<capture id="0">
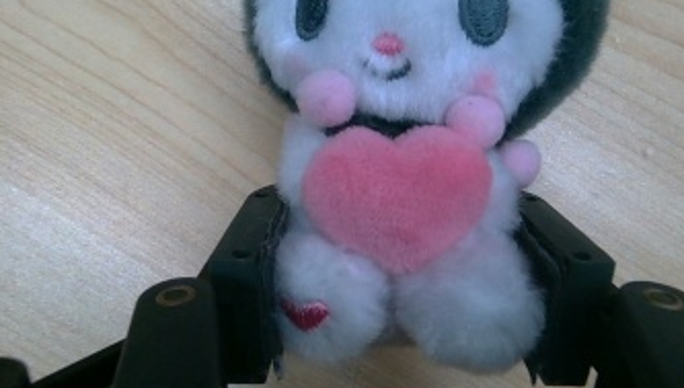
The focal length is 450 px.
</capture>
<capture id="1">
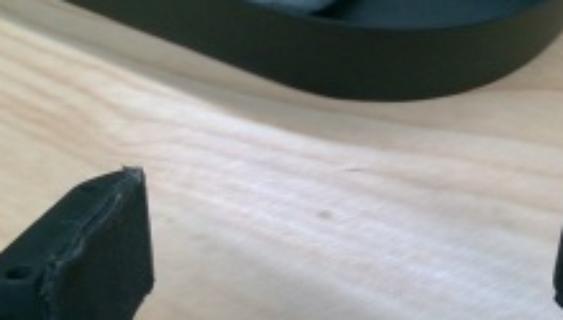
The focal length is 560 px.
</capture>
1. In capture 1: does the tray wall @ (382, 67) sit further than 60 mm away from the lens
Yes
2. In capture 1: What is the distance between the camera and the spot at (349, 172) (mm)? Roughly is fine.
152 mm
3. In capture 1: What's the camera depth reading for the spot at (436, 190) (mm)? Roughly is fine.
148 mm
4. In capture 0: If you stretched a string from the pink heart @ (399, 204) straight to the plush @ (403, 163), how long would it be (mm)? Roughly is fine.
6 mm
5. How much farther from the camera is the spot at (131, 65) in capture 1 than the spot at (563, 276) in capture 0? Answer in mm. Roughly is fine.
105 mm
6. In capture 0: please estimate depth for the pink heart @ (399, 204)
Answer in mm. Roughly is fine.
66 mm
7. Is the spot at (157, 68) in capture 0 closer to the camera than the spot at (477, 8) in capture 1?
Yes
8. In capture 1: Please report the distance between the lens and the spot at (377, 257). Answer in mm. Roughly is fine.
139 mm
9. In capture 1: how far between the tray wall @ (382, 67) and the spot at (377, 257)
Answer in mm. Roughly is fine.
51 mm
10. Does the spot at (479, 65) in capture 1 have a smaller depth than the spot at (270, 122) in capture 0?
No
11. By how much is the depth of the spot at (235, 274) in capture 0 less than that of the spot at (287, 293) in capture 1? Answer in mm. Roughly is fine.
66 mm
